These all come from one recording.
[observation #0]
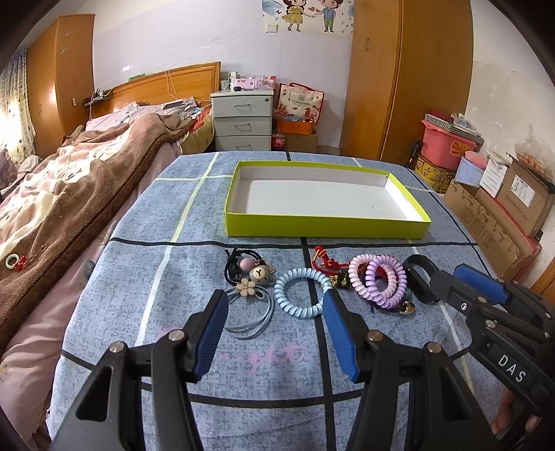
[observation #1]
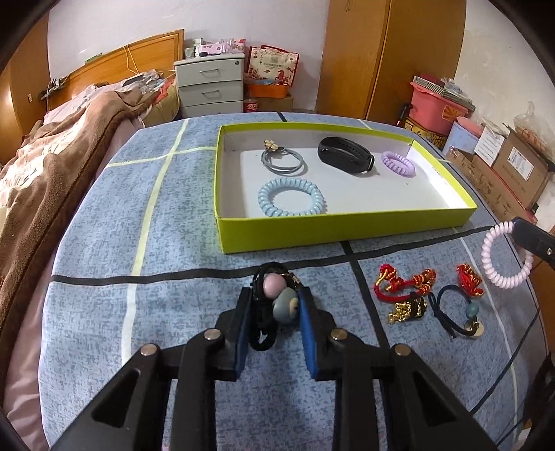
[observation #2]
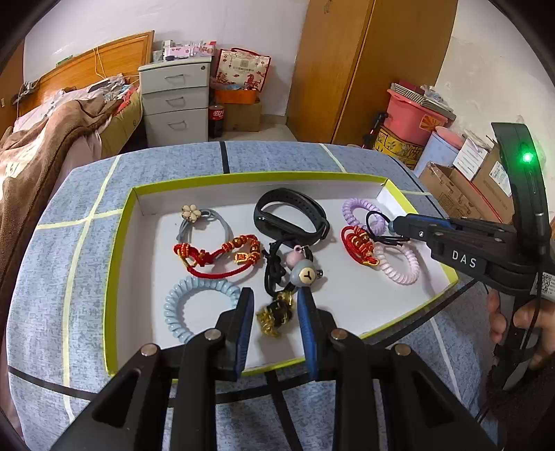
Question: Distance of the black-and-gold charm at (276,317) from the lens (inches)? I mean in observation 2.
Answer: 5.1 inches.

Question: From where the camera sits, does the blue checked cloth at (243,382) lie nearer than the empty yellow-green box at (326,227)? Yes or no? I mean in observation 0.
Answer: yes

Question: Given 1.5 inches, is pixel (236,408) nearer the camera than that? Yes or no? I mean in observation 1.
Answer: no

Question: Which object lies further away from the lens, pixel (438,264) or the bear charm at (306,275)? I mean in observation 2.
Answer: Pixel (438,264), by depth.

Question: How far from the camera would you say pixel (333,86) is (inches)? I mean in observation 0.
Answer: Somewhere near 55.1 inches.

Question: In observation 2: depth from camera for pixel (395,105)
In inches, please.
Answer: Estimated at 29.0 inches.

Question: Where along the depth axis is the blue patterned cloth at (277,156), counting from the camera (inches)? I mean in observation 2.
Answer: Estimated at 10.4 inches.

